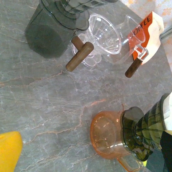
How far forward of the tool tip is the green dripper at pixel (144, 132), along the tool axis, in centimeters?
I'd say 9.1 cm.
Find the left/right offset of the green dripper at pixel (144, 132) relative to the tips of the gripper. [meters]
0.081 m to the right, roughly.
